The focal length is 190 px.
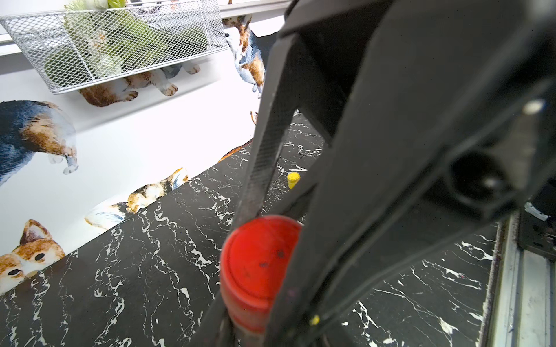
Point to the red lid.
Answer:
(259,260)

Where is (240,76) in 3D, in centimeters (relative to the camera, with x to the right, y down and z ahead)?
(-11.9, -32.7, 73.4)

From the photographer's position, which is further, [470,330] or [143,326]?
[143,326]

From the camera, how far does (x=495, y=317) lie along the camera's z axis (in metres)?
0.256

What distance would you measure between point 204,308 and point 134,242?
1.721 ft

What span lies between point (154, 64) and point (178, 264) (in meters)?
0.415

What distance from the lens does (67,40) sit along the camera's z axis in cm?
34.5

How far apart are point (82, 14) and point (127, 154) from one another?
315 millimetres

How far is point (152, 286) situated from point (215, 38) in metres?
0.579

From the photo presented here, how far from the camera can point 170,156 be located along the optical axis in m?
0.636

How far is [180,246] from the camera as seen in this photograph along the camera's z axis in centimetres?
43.8

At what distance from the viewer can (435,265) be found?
1.040 ft

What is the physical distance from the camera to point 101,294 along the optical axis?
380 millimetres

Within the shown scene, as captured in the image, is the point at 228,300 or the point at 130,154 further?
the point at 130,154

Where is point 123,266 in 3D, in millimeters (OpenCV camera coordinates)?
(-324, 199, 423)

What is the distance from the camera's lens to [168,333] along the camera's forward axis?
0.308m

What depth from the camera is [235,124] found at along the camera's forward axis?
76.6cm

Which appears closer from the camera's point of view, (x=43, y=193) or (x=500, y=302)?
(x=500, y=302)
